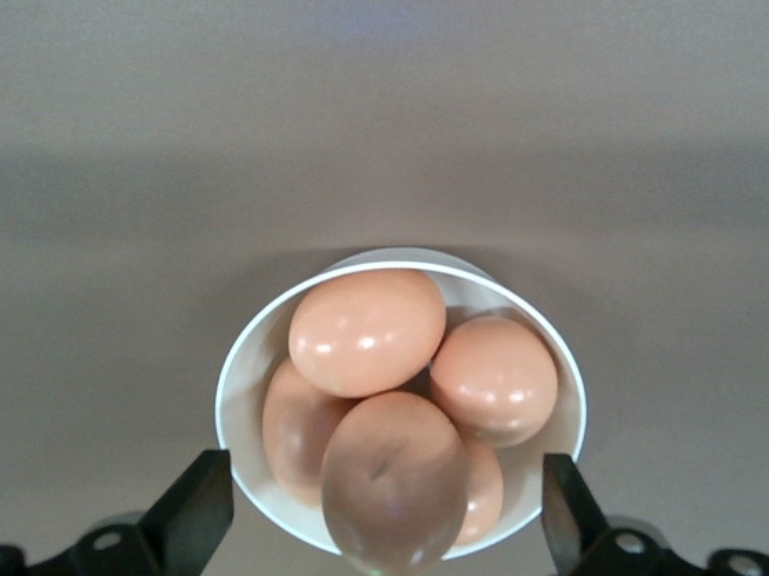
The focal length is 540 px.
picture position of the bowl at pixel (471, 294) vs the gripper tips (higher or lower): higher
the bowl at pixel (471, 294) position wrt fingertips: 0.027 m right, 0.048 m up, 0.032 m forward
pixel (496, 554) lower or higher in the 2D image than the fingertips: lower
